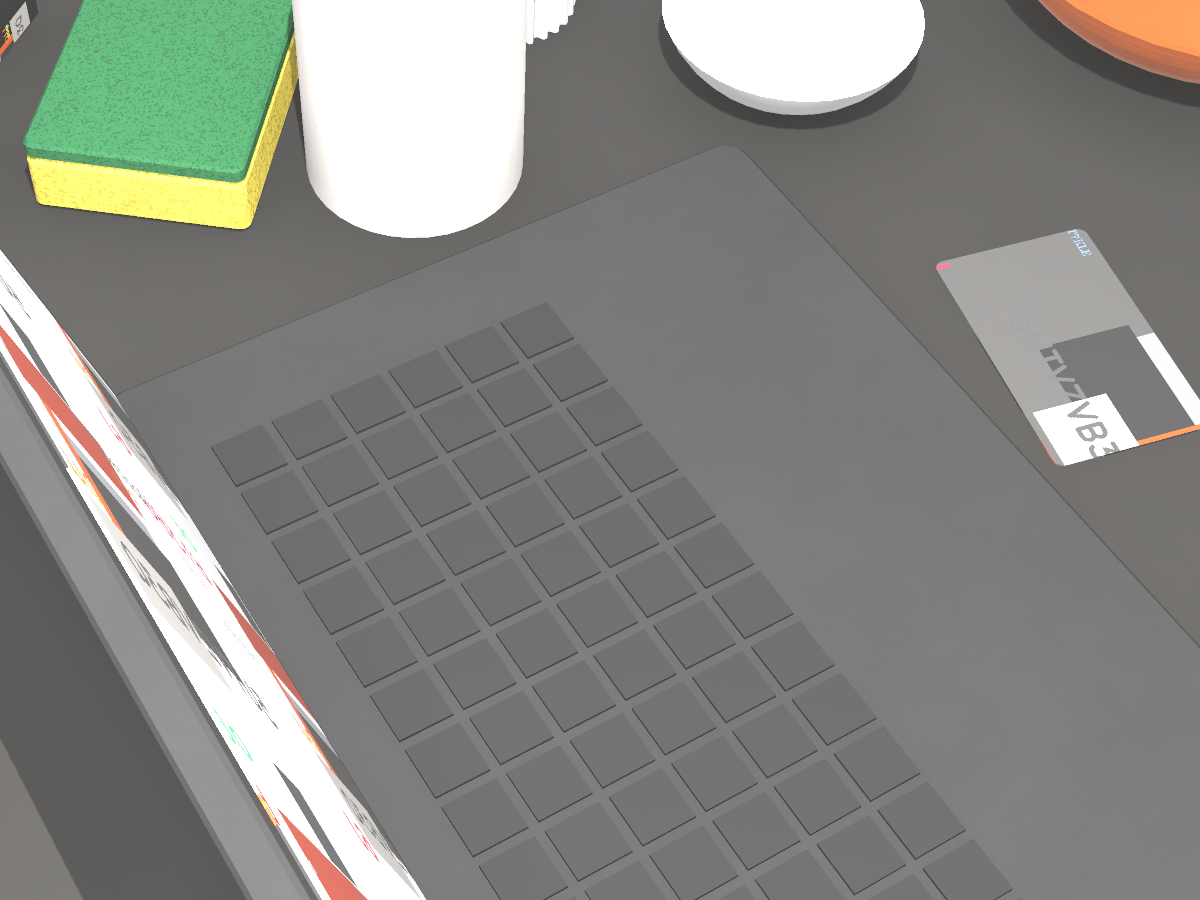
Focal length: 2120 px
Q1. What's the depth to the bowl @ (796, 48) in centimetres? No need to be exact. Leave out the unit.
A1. 73

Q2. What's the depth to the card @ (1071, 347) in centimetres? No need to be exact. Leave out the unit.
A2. 66

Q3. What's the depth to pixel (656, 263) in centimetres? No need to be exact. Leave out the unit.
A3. 66

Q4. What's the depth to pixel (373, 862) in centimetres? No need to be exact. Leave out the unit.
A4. 44

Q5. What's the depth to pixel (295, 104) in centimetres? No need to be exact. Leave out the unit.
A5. 71

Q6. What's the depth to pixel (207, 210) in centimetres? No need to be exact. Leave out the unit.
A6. 66

